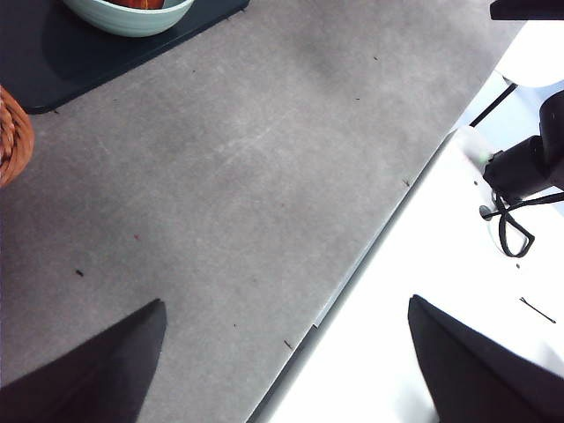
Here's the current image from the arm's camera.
Lateral offset direction of the dark tray at <55, 57> relative to the TCP: left or right?
(A) left (B) right
(A) left
lateral offset of the teal bowl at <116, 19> from the gripper fingers?
(A) 13 centimeters to the left (B) 13 centimeters to the right
(A) 13 centimeters to the left
What's the image-vertical offset of the dark tray at <55, 57> from the gripper's line in the wrist camera?
(A) 7 centimeters up (B) 7 centimeters down
(A) 7 centimeters up
